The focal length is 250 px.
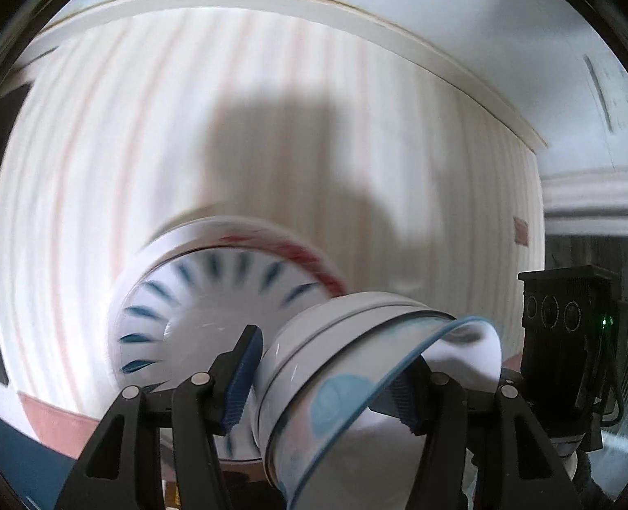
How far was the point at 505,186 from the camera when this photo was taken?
0.331 meters

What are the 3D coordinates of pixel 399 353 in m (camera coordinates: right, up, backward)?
(0.024, -0.027, -0.063)

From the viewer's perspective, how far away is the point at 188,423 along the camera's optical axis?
0.172 ft

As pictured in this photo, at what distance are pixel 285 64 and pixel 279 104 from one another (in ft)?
0.184

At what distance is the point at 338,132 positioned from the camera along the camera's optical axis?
0.731ft

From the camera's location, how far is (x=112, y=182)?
0.154m

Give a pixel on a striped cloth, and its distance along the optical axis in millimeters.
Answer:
(153, 150), 166 millimeters

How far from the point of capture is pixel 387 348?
2.59 inches

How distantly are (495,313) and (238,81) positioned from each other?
46.8 centimetres

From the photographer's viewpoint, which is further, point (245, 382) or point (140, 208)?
point (140, 208)

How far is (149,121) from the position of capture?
162 mm

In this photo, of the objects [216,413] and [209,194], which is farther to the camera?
[209,194]

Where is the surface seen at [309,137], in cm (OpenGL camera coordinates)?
(-0.5, 10.8, -21.3)

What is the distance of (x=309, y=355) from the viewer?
0.078m

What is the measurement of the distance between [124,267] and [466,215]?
0.383 meters

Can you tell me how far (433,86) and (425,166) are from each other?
148 millimetres

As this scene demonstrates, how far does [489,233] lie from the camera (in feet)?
1.012

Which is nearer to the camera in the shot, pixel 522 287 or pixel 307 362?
pixel 307 362
